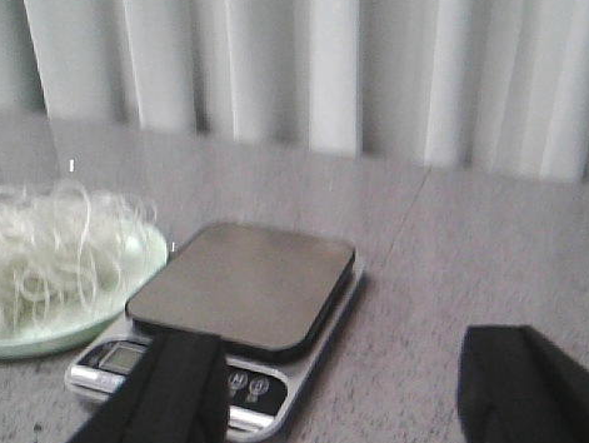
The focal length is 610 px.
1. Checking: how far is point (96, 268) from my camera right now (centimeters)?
50.4 centimeters
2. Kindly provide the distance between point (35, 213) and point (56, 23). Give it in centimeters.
46.0 centimeters
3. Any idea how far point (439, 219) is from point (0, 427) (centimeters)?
41.7 centimeters
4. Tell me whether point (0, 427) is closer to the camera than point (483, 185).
yes
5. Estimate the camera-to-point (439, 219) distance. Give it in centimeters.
62.1 centimeters
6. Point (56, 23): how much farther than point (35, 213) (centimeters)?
35.8 centimeters
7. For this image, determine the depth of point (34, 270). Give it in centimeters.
47.6 centimeters
